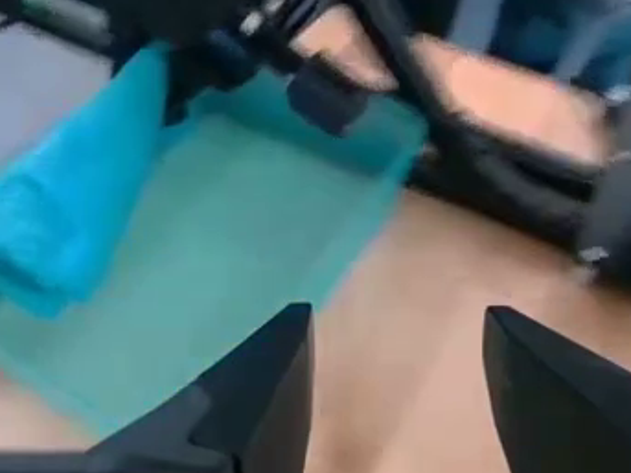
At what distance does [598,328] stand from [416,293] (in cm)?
11.6

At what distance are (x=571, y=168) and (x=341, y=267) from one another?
0.627 ft

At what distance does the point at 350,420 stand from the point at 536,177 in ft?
0.764

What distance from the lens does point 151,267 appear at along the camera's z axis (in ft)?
1.228

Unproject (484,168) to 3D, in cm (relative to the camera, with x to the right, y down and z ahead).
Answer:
(11.3, -4.5, 39.5)

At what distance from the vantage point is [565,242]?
1.322ft

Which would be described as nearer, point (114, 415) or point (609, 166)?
point (114, 415)

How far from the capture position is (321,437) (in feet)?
1.007

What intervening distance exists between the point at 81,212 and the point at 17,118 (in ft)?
5.819

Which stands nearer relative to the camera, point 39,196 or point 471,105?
point 39,196

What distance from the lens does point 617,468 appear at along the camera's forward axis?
0.064m

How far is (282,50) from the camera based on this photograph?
266 mm

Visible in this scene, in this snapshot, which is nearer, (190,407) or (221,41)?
(190,407)

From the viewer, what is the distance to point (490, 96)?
1.720 ft

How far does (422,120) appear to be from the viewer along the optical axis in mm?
389

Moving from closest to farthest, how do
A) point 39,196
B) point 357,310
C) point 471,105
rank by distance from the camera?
1. point 39,196
2. point 357,310
3. point 471,105

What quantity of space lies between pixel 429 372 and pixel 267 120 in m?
0.230

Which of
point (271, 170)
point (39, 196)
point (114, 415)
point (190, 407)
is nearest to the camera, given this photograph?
point (190, 407)

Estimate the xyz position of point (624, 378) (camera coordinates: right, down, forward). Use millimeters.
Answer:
(41, 19, 76)

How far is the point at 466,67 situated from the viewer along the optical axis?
0.554m

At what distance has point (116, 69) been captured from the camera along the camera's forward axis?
11.04 inches

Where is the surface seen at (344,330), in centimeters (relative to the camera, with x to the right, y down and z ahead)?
(1.8, 5.6, 35.2)

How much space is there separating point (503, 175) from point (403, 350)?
0.469ft
